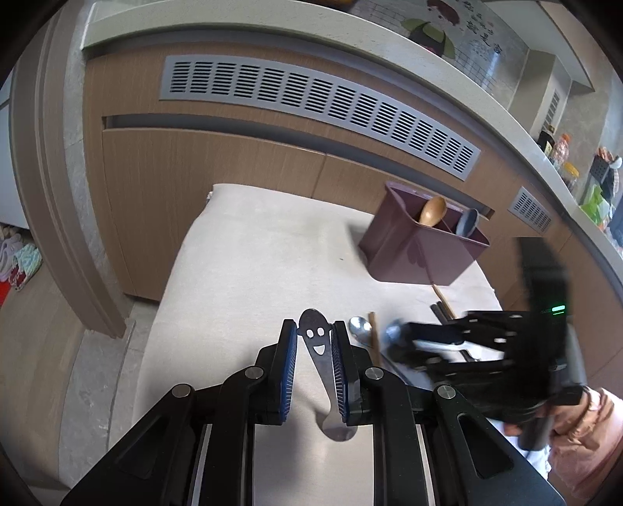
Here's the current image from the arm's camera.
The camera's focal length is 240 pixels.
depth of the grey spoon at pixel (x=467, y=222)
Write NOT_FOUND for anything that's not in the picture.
32.9 cm
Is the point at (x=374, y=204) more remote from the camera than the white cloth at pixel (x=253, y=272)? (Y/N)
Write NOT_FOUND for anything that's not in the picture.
Y
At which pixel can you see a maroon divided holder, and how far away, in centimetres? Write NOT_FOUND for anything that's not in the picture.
(x=422, y=249), 27.4 cm
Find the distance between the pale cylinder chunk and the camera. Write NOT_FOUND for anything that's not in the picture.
NOT_FOUND
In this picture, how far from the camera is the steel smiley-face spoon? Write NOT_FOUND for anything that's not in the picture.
11.3 cm
